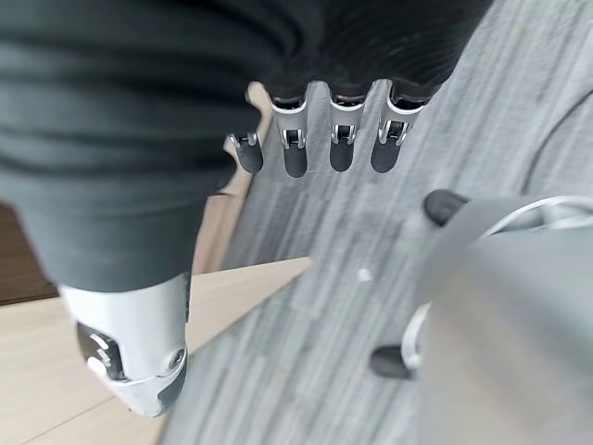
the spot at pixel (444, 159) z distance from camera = 56.0 cm
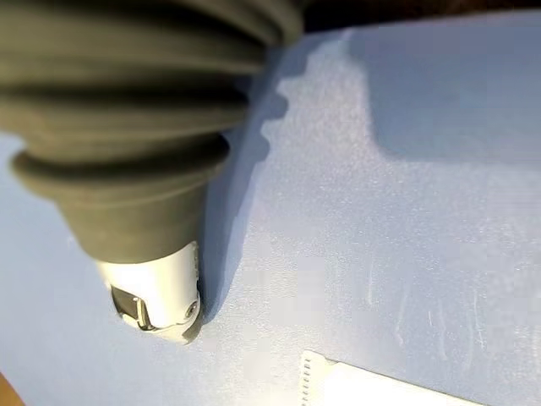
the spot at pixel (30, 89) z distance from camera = 9.6 cm
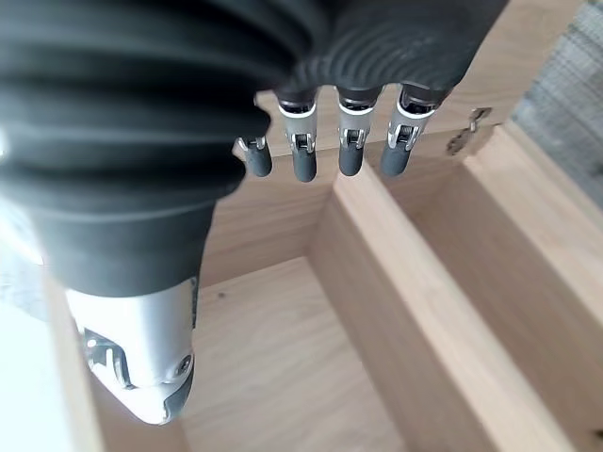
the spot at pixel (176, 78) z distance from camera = 4.7 cm
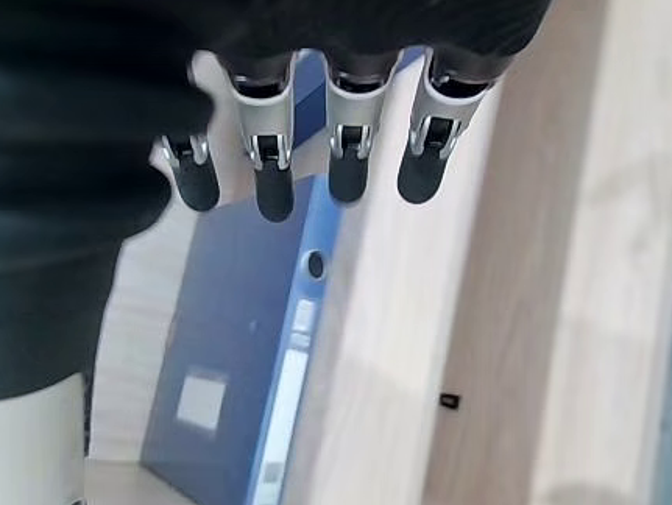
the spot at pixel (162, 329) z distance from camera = 54.4 cm
